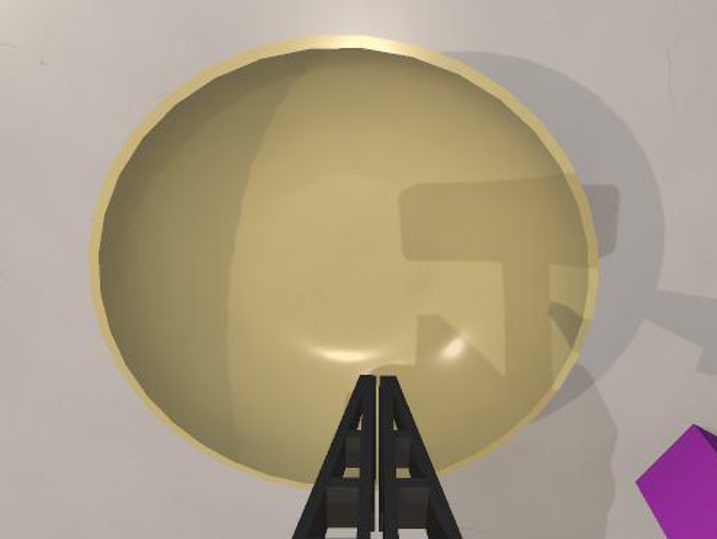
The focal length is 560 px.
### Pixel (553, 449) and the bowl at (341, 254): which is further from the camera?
pixel (553, 449)

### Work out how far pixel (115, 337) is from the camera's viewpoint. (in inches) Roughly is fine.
about 7 in

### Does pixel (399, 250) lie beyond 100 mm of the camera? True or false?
true

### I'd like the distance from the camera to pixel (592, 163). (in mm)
about 200 mm

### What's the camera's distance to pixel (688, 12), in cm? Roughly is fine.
about 18 cm

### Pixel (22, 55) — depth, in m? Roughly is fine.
about 0.19 m

